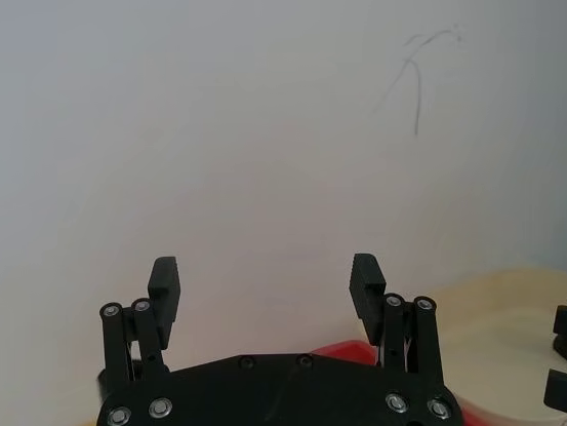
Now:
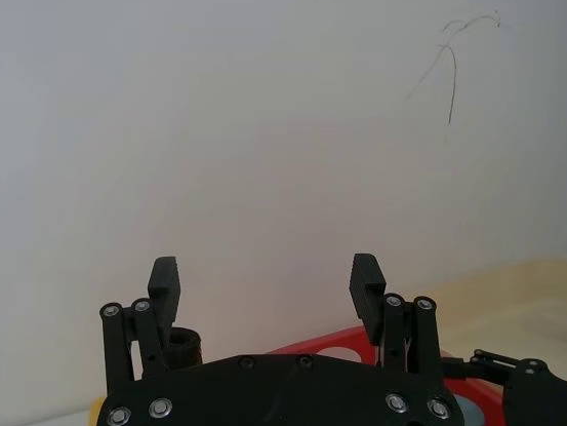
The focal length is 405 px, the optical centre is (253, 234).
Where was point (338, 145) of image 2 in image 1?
[305, 159]
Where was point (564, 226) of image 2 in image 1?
[528, 235]
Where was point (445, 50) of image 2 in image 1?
[409, 64]
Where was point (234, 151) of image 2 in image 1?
[197, 167]
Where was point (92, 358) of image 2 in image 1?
[48, 391]
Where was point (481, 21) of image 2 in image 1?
[442, 35]
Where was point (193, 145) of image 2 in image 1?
[153, 161]
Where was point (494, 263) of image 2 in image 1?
[463, 274]
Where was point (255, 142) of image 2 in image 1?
[219, 157]
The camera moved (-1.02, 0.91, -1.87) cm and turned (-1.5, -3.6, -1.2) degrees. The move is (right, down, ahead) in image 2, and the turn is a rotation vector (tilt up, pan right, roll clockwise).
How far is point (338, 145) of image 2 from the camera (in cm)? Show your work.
Match in image 1: (305, 159)
Lens distortion: small
Corrected for the turn = (305, 159) rotated by (1.5, 3.6, 1.2) degrees = (333, 149)
Parallax in x = 333 − 338 = -5 px, too small to triangulate
Estimated depth ≈ 51.2 cm
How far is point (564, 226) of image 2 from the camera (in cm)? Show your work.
Match in image 1: (528, 235)
Lens distortion: small
Corrected for the turn = (528, 235) rotated by (1.5, 3.6, 1.2) degrees = (567, 230)
Parallax in y = 230 − 226 = 4 px, too small to triangulate
Estimated depth ≈ 69.4 cm
